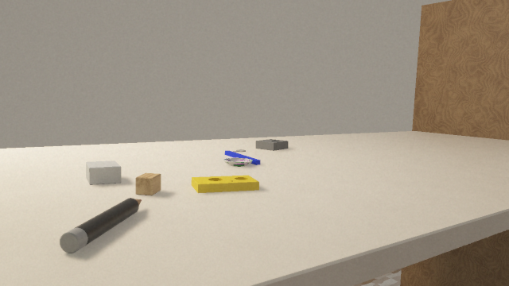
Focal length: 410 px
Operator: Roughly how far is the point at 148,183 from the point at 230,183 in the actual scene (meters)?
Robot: About 0.115 meters
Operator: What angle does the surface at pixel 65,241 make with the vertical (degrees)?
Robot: About 0 degrees
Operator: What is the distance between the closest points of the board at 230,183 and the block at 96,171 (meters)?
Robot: About 0.107 meters
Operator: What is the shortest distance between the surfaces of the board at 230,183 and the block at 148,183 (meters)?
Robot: About 0.048 meters
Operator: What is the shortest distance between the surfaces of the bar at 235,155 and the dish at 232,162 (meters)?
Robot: About 0.005 meters
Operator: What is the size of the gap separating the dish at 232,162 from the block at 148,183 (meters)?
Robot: About 0.225 meters
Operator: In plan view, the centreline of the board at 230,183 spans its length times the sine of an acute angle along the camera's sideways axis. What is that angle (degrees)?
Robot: About 71 degrees
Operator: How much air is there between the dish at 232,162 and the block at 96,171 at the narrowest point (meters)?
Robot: About 0.215 meters
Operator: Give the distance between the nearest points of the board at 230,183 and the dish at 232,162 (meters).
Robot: About 0.138 meters
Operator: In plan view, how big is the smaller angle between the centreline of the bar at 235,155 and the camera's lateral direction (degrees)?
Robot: About 61 degrees
